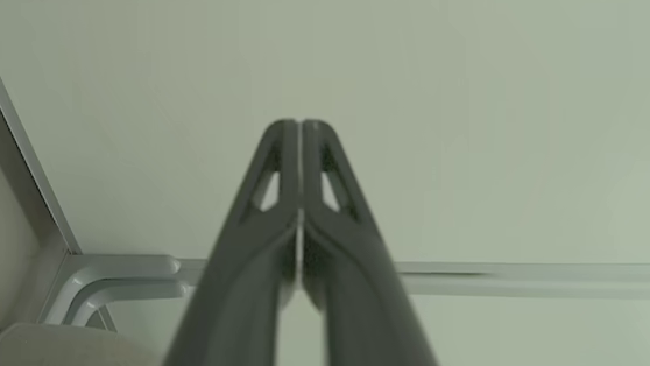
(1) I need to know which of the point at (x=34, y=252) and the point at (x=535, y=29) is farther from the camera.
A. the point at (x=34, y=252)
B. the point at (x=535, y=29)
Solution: A.
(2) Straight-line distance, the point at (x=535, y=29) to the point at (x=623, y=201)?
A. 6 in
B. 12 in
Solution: B.
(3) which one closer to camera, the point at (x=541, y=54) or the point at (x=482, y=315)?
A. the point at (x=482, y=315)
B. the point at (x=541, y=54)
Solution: B.
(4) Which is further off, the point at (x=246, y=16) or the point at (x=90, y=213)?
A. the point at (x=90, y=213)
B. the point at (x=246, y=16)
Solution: A.
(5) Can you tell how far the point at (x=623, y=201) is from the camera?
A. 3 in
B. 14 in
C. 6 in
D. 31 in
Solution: D.
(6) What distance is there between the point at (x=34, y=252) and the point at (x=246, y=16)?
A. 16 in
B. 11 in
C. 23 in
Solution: C.
